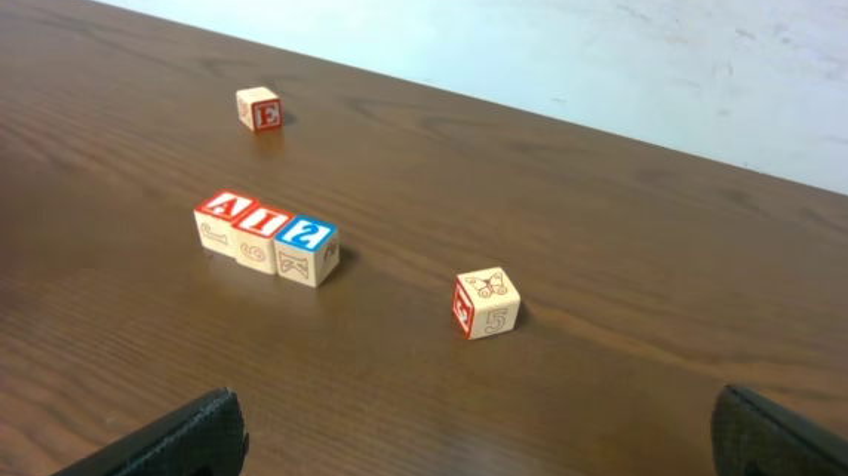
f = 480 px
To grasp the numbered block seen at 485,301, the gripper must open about 43 millimetres.
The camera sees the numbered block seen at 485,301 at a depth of 278 millimetres.
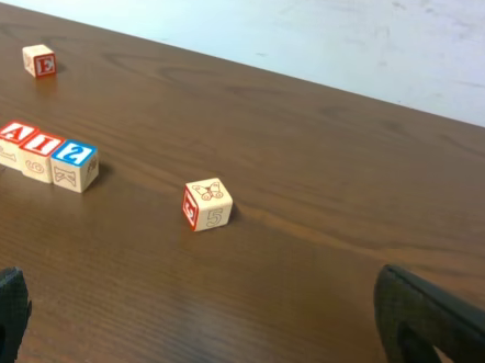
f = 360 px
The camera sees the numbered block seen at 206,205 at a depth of 277 millimetres.
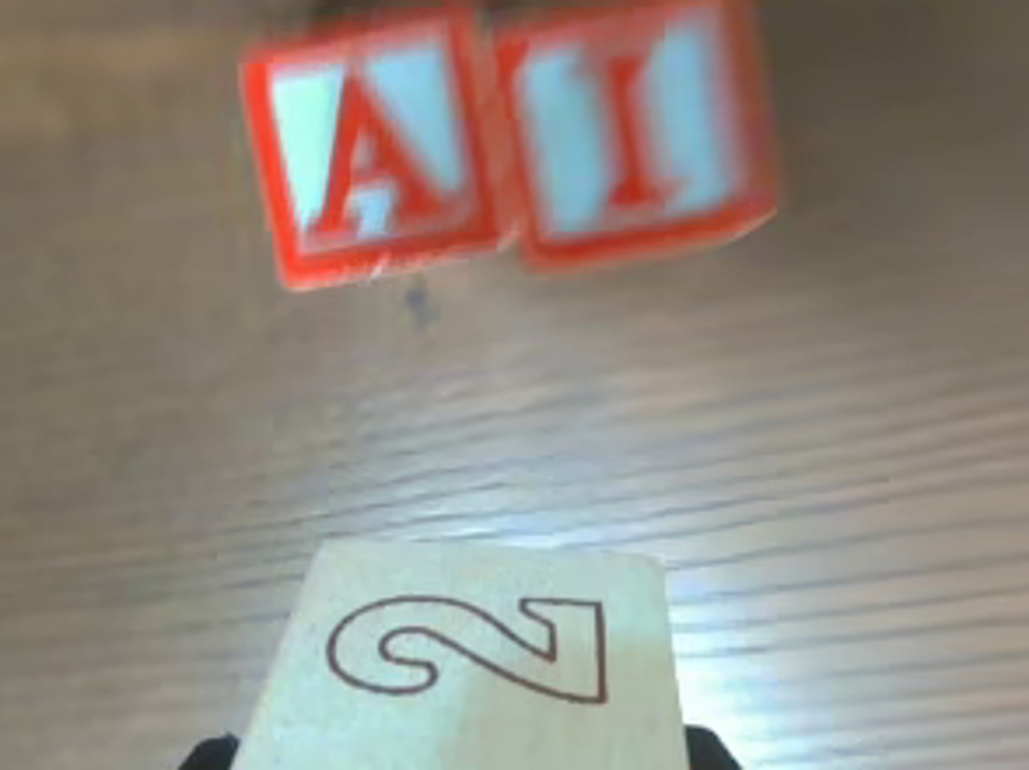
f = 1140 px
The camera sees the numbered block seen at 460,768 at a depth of 72 millimetres.
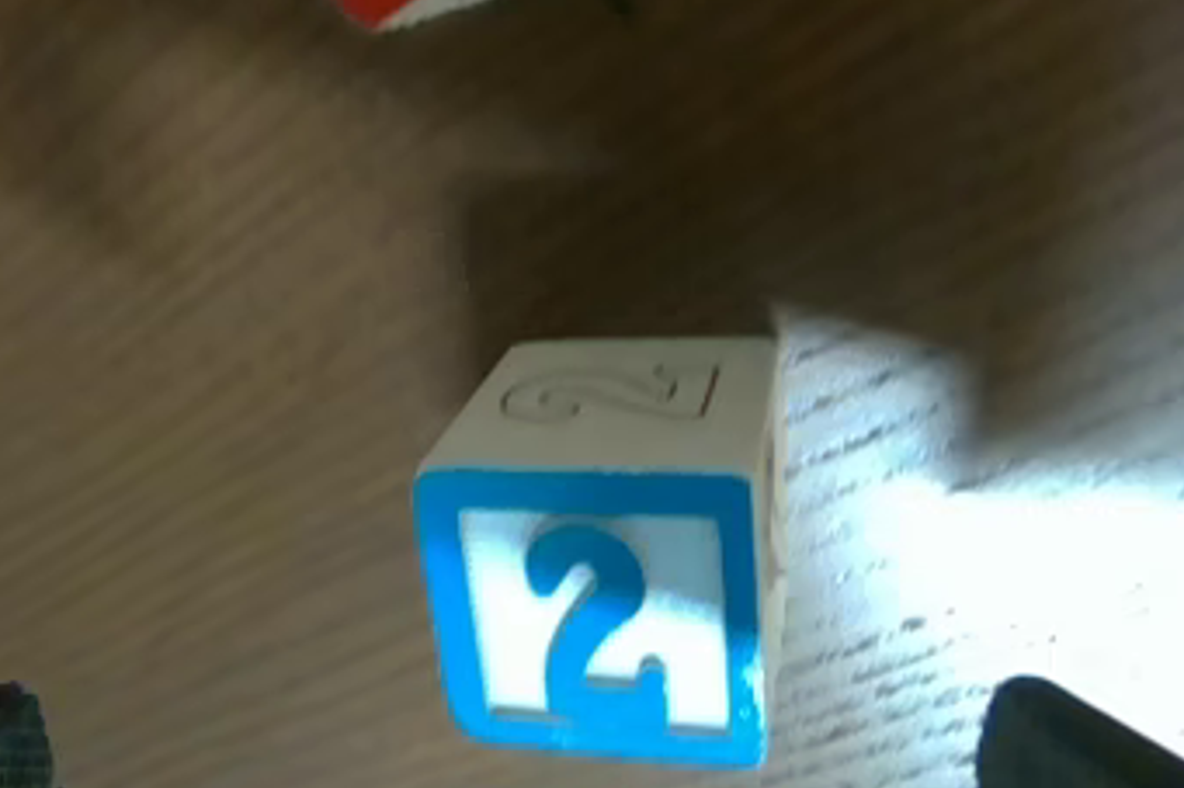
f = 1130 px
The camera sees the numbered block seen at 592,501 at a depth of 91 millimetres.
